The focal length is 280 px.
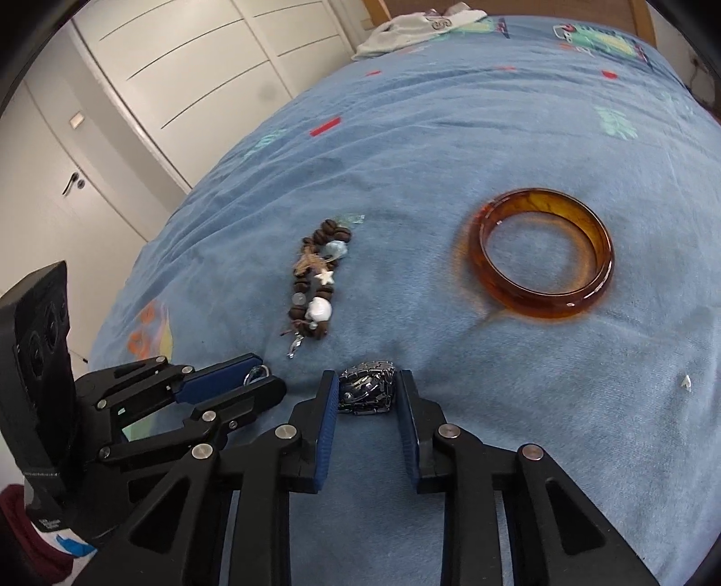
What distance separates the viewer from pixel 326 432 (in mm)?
84

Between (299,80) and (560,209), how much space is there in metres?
1.54

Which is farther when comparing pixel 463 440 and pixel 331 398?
pixel 331 398

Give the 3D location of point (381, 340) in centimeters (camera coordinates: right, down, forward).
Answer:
(0.7, 1.5, 12.8)

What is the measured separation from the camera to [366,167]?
20.4 centimetres

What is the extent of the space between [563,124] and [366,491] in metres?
0.30

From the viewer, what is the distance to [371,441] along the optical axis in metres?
0.11

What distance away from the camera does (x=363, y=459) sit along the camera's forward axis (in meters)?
0.10

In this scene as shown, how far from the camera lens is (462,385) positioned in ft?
0.33

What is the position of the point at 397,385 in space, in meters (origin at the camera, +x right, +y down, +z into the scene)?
(0.013, 0.032, 0.111)

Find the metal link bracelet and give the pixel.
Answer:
(367, 391)

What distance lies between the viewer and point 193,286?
0.23 meters

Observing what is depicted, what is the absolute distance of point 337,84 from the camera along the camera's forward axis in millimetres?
547

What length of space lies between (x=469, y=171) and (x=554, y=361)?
0.13 m

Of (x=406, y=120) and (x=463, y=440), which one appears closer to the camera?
(x=463, y=440)

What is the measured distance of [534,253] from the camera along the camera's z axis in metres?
0.12

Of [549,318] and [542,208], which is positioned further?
[542,208]

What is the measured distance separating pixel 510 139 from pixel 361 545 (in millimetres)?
265
